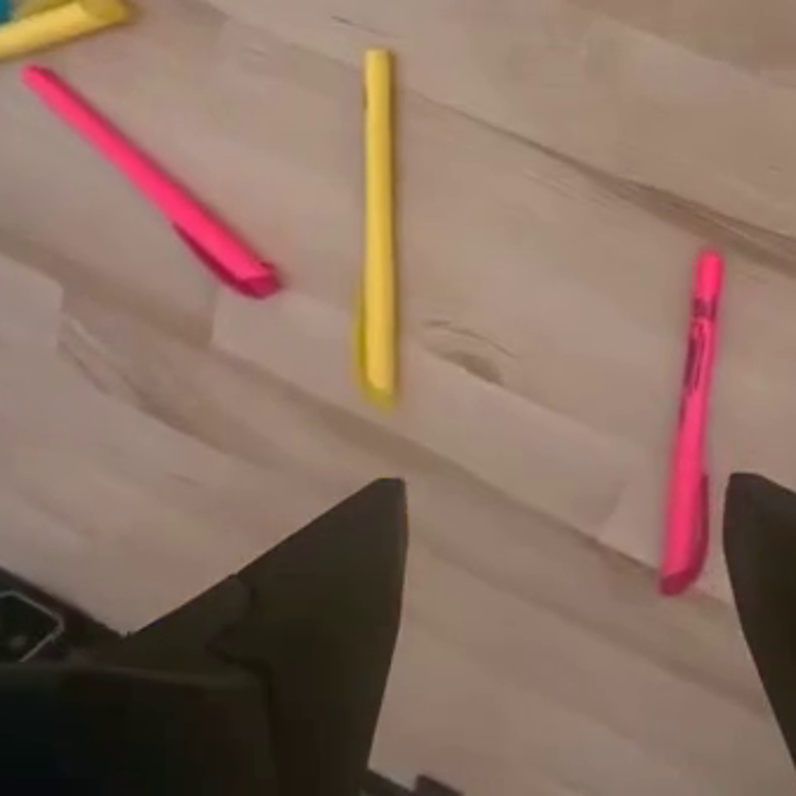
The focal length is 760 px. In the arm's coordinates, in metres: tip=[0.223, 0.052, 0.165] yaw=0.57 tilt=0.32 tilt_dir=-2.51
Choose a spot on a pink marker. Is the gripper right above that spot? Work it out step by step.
Pink marker: at (234, 262)
Where the gripper would land: (688, 251)
Error right in the picture ≈ -0.179 m
Error up in the picture ≈ -0.014 m
Picture right, in the arm's axes = (cos(yaw), sin(yaw)) = (cos(0.57), sin(0.57)) = (0.842, 0.540)
Picture up, in the arm's axes = (-sin(yaw), cos(yaw)) = (-0.540, 0.842)
Move = error right × picture right + error up × picture up = -0.179 × (0.842, 0.540) + (-0.014) × (-0.540, 0.842) = (-0.143, -0.108) m
New position = tip + move = (0.223, 0.052) + (-0.143, -0.108) = (0.080, -0.056) m
Distance to move = √((-0.143)² + (-0.108)²) = 0.179 m
Lined up (within 0.02 m)? 0.179 ≥ 0.02, so no
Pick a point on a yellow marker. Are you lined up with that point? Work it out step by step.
Yellow marker: at (76, 10)
Where the gripper would land: (688, 251)
Error right in the picture ≈ -0.234 m
Error up in the picture ≈ 0.081 m
Picture right, in the arm's axes = (cos(yaw), sin(yaw)) = (cos(0.57), sin(0.57)) = (0.842, 0.540)
Picture up, in the arm's axes = (-sin(yaw), cos(yaw)) = (-0.540, 0.842)
Move = error right × picture right + error up × picture up = -0.234 × (0.842, 0.540) + 0.081 × (-0.540, 0.842) = (-0.241, -0.058) m
New position = tip + move = (0.223, 0.052) + (-0.241, -0.058) = (-0.018, -0.006) m
Distance to move = √((-0.241)² + (-0.058)²) = 0.248 m
Lined up (within 0.02 m)? 0.248 ≥ 0.02, so no
